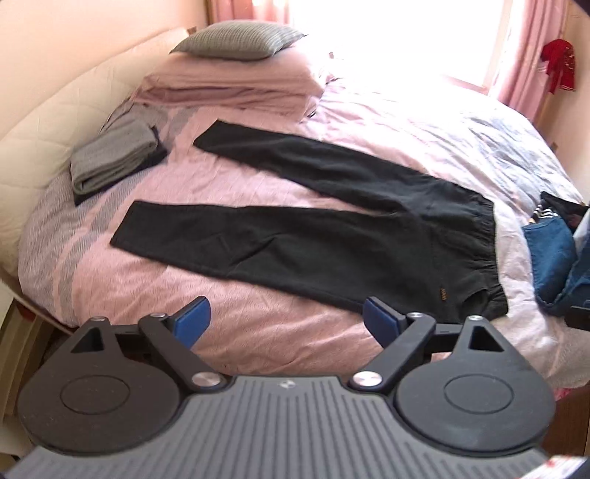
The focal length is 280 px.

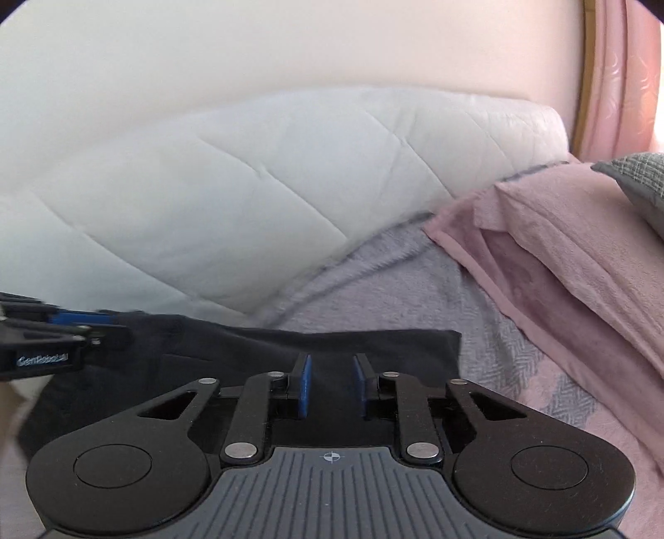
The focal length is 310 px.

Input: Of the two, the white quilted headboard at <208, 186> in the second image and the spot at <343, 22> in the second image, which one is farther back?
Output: The spot at <343, 22> in the second image
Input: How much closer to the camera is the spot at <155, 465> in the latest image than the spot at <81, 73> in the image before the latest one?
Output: 75.2 cm
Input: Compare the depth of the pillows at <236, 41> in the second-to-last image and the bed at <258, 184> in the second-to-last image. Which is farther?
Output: The pillows
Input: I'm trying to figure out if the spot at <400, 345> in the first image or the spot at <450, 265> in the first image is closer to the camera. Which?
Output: The spot at <400, 345> in the first image
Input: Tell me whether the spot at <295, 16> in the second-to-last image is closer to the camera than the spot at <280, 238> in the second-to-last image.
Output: Nope
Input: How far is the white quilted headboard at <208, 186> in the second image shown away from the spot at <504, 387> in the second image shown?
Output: 36.7 cm
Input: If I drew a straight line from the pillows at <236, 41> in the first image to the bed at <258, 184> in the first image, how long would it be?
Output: 57.2 cm
